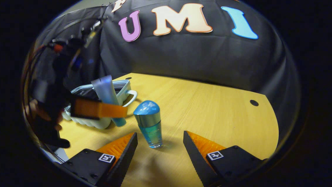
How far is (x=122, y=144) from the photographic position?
10.0 cm

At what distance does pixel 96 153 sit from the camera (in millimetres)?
58

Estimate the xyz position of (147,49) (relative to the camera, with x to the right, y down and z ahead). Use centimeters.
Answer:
(-13.2, -37.7, 63.4)

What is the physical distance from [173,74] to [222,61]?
34.9cm

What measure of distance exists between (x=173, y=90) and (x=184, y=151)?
0.359m

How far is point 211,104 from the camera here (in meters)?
0.358

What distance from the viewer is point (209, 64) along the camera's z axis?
504 millimetres

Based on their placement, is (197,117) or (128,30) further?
(128,30)

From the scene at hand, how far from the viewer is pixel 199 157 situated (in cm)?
7.7

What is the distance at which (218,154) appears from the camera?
0.215 feet

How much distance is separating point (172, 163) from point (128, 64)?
912mm

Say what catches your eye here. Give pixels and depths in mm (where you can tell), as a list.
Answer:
- wooden table (206, 102): 375 mm
- blue-green bottle (150, 124)

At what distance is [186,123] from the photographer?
283 millimetres

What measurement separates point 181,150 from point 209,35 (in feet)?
2.013

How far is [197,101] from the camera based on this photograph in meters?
0.384

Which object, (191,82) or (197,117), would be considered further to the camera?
(191,82)

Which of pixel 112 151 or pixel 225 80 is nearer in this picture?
pixel 112 151

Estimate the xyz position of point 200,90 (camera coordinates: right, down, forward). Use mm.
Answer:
(182, -19, 475)
